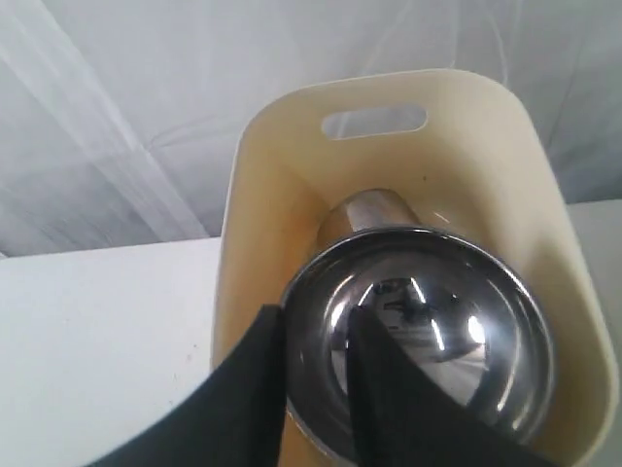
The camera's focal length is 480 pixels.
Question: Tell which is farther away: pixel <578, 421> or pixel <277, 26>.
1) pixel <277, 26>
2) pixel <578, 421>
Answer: 1

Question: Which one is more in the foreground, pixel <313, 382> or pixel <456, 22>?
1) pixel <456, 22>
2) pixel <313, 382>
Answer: 2

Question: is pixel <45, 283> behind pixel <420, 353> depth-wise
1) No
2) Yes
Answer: 2

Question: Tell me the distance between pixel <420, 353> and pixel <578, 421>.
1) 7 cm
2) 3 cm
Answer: 1

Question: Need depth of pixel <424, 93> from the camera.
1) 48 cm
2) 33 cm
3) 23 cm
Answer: 2

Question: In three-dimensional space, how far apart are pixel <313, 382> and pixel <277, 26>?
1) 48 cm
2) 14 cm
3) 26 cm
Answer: 3

